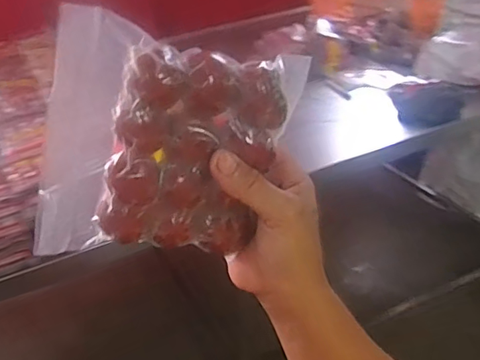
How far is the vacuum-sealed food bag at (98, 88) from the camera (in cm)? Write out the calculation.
Opposite edges: (48, 95), (302, 95)
Real span ~ 15.7 cm
Span in pixels = 302 - 48 = 254 px
Focal length ~ 510 px
Distance = focal length * real span / span in pixels = 510 * 15.7 / 254 = 31.5 cm
